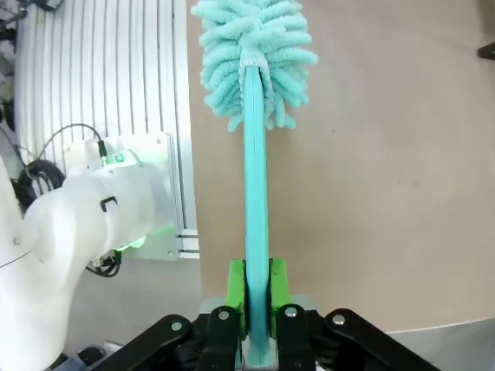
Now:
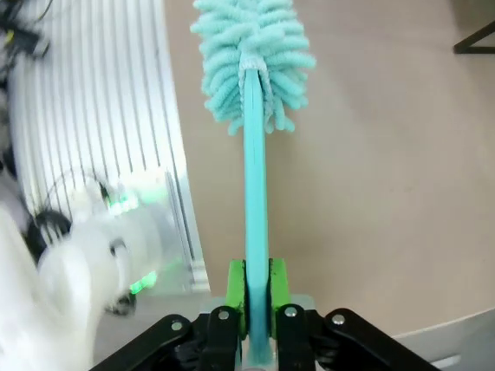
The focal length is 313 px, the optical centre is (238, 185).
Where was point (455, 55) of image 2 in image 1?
[478, 58]
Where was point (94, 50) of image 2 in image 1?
[110, 7]
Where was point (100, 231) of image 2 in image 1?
[93, 188]
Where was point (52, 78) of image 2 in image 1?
[62, 31]
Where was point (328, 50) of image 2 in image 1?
[350, 32]
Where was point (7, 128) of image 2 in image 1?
[11, 80]
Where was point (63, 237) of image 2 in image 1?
[54, 190]
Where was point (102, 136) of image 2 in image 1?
[107, 94]
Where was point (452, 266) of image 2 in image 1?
[445, 268]
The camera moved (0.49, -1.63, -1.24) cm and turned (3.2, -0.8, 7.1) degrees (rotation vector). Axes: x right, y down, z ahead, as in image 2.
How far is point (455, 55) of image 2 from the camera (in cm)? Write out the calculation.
Same point in image 1: (478, 58)
Lens distortion: too large to triangulate
Depth by eye ≈ 32.8 cm
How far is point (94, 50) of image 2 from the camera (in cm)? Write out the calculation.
Same point in image 1: (110, 7)
Lens distortion: too large to triangulate
Depth by eye ≈ 56.2 cm
